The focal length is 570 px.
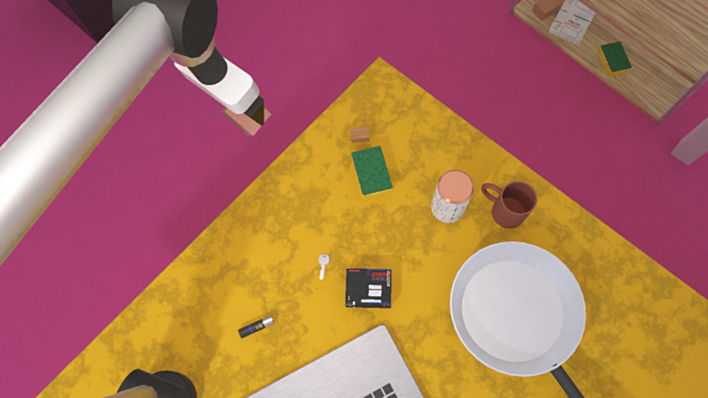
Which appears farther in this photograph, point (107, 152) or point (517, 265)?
point (107, 152)

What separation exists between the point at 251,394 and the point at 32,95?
169.0 cm

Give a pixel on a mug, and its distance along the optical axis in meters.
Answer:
(514,200), 1.135 meters

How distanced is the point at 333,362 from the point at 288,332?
0.102 metres

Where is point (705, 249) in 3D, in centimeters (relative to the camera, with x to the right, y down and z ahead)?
(114.4, 16.3, 186.9)

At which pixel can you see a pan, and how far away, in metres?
(519,311), 1.062 metres

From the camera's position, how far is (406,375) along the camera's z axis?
1024 millimetres

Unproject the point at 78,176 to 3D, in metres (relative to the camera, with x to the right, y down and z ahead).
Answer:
(-0.975, -0.080, 2.031)

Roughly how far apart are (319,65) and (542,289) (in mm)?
1354

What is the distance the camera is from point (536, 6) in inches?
84.46

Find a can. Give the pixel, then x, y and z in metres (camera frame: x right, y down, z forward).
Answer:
(452, 196), at (0.175, -0.005, 1.018)

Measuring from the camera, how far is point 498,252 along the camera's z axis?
1.078 m

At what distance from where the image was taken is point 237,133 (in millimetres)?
2066

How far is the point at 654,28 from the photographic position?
1.842 meters

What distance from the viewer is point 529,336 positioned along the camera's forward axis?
1.047 meters

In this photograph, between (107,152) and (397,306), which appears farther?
(107,152)

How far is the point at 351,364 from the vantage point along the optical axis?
1.033m

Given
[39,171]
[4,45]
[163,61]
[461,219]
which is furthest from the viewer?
[4,45]

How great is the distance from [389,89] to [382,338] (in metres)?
0.524

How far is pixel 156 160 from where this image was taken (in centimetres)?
204.1

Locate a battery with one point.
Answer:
[256, 326]
